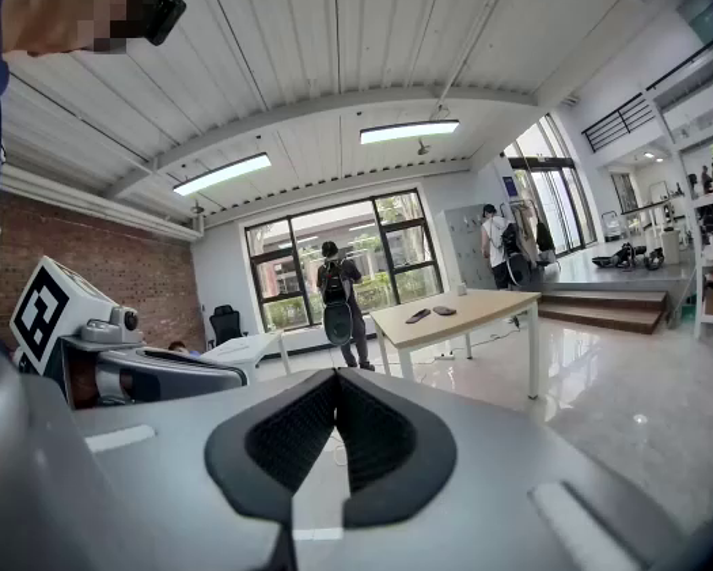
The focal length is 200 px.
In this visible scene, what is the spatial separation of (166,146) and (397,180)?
338.3 cm

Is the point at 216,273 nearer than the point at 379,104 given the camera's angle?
No

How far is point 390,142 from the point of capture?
94.91 inches

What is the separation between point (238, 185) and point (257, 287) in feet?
6.027

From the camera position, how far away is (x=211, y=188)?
2.254m

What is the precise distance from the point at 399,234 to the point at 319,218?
60.14 inches

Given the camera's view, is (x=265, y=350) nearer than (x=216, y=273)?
Yes

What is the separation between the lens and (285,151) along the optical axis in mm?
2070

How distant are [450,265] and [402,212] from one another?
1.323 meters

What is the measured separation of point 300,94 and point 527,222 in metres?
4.121

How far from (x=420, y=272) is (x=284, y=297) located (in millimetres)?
2553

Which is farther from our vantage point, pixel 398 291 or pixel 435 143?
pixel 398 291

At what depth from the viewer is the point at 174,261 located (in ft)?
8.550

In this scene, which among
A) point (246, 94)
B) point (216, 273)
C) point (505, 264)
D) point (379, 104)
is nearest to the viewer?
point (246, 94)

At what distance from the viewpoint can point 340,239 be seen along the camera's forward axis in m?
3.612

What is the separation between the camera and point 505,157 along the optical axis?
11.320 ft

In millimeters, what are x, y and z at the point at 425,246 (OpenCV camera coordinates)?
(1322, -718, 3723)

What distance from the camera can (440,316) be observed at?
124.4 cm

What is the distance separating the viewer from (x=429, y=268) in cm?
374.6

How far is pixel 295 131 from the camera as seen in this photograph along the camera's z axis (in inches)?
69.41

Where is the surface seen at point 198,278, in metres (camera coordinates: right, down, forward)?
(-2.905, -0.083, 3.139)

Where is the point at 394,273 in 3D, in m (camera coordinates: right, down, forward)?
(0.697, -0.207, 3.688)

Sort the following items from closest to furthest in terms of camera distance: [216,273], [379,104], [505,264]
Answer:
[379,104] < [505,264] < [216,273]
